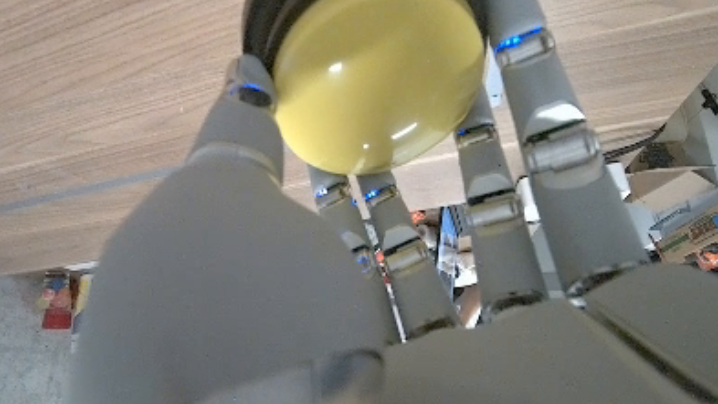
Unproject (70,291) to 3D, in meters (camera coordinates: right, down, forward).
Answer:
(-0.845, 0.241, 1.105)

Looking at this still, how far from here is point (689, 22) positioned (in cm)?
39.2

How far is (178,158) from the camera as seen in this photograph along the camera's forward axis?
0.499m

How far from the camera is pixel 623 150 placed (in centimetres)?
55.6

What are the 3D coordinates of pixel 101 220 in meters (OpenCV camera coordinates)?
(-0.428, 0.028, 0.637)

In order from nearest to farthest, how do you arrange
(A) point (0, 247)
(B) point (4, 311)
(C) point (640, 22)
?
1. (C) point (640, 22)
2. (A) point (0, 247)
3. (B) point (4, 311)

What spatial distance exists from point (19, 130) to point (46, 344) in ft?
3.501

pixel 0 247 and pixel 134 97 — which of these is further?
pixel 0 247

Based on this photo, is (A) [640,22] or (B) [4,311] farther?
(B) [4,311]

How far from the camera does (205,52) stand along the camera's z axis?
1.163ft

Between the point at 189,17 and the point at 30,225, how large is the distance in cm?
54.3

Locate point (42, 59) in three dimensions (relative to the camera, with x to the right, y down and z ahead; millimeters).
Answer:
(-277, -114, 340)

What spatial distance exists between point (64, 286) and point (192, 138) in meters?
0.958

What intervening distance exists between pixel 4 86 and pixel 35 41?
8.0cm

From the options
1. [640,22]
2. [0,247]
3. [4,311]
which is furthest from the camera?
[4,311]

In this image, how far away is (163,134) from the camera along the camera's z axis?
0.451 metres

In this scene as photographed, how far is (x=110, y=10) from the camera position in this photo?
308 mm

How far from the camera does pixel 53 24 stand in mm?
313

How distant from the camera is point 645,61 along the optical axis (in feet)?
1.415

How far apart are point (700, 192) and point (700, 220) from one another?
0.091m

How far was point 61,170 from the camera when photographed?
0.497 m

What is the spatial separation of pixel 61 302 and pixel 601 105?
1347 millimetres

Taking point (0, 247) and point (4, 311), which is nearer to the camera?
point (0, 247)
